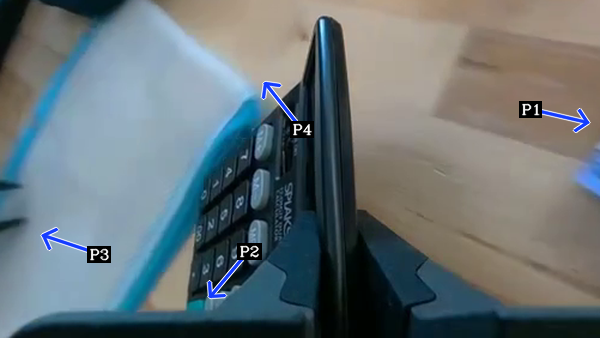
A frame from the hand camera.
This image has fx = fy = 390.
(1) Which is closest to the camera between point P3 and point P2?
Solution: point P2
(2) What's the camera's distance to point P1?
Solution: 143 mm
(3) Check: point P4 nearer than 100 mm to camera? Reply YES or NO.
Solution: NO
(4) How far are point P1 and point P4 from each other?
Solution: 162 mm
